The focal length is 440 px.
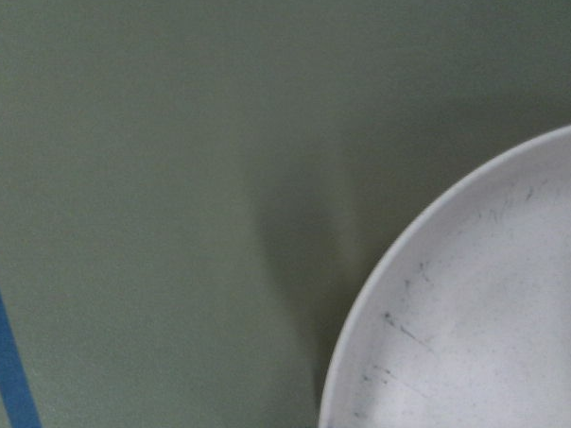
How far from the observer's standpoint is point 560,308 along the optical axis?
0.16 metres

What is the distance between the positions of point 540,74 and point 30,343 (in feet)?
0.70

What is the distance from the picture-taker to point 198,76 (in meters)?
0.15

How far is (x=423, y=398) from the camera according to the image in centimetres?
15.6

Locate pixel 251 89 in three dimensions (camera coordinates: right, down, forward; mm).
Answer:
(-12, -44, 157)

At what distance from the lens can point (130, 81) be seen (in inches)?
6.00

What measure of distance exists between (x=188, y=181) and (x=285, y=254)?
4.4 cm

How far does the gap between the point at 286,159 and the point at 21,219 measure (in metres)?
0.10

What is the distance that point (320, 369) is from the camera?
0.551 feet

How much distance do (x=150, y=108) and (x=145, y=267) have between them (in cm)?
5.6

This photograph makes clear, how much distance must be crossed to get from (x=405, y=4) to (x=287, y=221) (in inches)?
3.52

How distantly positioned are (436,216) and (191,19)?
0.11 meters

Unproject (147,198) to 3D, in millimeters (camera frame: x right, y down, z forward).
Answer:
(-49, -5, 156)

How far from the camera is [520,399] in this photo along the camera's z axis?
0.528 feet

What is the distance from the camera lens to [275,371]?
166 millimetres

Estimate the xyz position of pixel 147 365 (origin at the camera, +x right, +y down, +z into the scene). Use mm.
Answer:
(-51, 55, 161)

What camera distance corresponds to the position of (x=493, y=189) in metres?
0.15

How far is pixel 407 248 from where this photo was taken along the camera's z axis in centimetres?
14.6
